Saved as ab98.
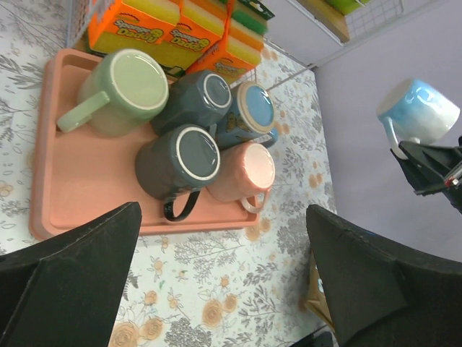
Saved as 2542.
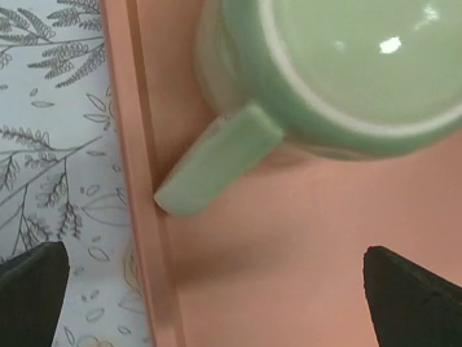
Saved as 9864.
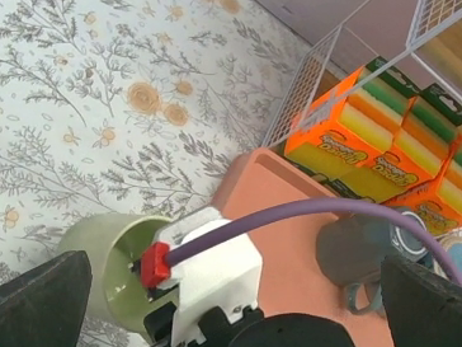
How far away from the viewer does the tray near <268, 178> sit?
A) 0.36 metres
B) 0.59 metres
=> B)
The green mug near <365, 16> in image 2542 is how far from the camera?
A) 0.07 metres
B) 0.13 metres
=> B)
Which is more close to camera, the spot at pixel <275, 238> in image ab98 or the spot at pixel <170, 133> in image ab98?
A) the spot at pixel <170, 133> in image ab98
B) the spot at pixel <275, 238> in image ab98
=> A)
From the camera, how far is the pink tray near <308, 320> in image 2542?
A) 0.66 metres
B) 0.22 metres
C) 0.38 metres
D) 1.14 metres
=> B)
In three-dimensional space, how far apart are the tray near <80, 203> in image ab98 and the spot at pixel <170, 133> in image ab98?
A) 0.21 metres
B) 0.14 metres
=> B)
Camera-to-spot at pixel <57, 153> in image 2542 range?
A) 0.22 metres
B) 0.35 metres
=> A)
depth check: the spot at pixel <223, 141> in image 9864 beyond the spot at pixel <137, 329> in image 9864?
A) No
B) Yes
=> B)
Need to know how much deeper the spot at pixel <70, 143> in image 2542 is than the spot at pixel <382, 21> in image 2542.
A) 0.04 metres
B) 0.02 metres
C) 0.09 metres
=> C)
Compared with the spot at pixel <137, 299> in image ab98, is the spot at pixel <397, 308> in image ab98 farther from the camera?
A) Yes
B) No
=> B)
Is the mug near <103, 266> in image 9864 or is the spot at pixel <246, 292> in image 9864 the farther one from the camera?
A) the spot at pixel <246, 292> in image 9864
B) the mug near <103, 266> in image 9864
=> B)
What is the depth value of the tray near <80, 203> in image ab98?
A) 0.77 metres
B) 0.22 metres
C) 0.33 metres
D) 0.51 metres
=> C)
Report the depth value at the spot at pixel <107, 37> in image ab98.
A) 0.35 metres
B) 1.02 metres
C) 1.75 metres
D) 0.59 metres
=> A)
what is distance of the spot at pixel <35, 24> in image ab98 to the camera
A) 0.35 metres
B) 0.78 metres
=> A)
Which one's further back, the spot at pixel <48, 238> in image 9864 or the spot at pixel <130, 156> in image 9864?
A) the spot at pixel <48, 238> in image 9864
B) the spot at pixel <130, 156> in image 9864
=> B)
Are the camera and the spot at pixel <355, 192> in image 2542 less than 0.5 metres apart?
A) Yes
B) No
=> A)
